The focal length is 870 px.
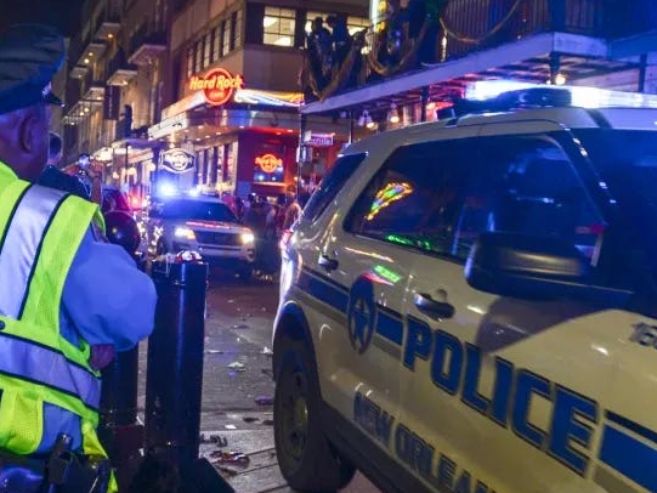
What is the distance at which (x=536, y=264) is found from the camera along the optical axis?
2565 millimetres

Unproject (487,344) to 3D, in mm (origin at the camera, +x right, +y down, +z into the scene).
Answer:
(535, 334, 3044)

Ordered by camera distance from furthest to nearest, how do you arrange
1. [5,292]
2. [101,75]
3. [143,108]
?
[101,75], [143,108], [5,292]

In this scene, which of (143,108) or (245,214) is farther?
(143,108)

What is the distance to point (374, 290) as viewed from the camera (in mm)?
4007

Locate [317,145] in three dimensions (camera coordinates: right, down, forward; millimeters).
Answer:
(-351, -3000, 26074)

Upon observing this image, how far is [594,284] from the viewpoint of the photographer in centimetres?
260

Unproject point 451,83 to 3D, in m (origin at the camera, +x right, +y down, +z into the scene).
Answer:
(2.21, -2.98, 16.44)

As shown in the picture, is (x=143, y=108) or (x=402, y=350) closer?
(x=402, y=350)

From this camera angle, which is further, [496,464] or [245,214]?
[245,214]

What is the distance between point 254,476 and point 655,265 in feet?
10.8

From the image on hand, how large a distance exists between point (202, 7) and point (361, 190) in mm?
35010

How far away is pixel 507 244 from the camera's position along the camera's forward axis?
2615mm

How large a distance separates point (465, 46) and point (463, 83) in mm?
675

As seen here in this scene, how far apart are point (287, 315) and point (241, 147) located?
2756 cm

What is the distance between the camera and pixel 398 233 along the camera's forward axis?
418 centimetres

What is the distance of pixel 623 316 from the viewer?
2540 millimetres

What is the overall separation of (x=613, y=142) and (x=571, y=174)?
401 millimetres

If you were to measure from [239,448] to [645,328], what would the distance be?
12.6 feet

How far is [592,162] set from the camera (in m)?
3.01

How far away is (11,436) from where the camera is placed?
161 centimetres

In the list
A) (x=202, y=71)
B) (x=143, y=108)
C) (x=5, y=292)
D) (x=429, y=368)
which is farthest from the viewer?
(x=143, y=108)

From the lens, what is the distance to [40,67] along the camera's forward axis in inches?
71.0
